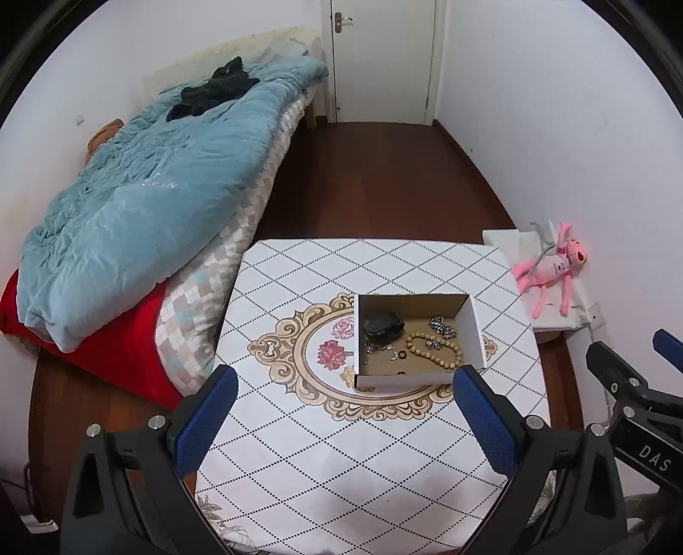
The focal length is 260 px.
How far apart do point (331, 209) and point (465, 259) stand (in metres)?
0.867

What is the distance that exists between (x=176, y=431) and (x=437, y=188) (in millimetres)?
1524

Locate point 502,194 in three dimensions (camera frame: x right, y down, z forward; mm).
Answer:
(824, -497, 1117)

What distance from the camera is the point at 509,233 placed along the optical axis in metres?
0.820

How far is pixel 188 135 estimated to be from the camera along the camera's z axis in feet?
2.557

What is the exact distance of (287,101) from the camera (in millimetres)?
957

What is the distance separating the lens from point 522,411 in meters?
0.311

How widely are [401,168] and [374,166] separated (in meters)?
0.166

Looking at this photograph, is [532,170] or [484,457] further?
[532,170]

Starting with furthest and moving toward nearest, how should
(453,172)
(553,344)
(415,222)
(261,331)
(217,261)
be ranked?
(453,172), (415,222), (553,344), (217,261), (261,331)

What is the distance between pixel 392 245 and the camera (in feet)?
1.648

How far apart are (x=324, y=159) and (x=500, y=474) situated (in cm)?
169.0

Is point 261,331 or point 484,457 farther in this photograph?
point 261,331

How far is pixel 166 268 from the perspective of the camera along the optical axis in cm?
38.7

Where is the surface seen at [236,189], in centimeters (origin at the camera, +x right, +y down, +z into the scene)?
(-23.3, -22.0, 50.9)

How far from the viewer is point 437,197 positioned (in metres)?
1.281

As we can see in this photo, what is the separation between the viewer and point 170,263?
389 mm
